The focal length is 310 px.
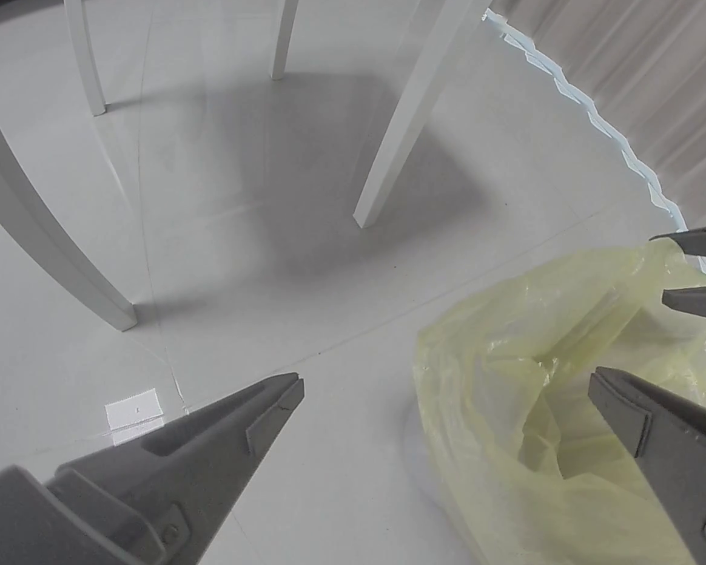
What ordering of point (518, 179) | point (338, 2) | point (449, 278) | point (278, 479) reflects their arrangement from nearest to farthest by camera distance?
point (278, 479) → point (449, 278) → point (518, 179) → point (338, 2)

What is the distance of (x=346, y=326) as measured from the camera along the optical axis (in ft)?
1.304

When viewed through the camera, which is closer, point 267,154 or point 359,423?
point 359,423

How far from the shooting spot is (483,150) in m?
0.609

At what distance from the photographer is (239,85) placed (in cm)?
51.9

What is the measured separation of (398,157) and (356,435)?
12.34 inches

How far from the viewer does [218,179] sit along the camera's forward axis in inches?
17.21

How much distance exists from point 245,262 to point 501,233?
0.421 meters

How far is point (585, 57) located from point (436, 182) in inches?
43.59

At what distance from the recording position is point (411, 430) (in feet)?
1.188

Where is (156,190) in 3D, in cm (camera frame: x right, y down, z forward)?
(-28.1, -11.4, 40.8)

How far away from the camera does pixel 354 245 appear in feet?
1.456

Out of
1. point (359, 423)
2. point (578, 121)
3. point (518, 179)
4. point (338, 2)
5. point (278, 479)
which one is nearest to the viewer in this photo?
point (278, 479)

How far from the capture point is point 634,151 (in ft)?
2.747

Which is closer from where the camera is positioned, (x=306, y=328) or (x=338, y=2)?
(x=306, y=328)

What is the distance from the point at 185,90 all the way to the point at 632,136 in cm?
148.2

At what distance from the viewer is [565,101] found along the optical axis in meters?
0.921

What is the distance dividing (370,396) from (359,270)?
0.532 ft

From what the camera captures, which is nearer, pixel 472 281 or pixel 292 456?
pixel 292 456

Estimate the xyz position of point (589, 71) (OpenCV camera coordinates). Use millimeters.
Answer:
(944, -859, 855)

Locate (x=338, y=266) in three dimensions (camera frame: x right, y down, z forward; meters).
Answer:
(-0.019, -0.021, 0.427)

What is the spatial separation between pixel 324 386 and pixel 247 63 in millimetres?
610

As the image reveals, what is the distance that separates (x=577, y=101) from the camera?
0.963 m
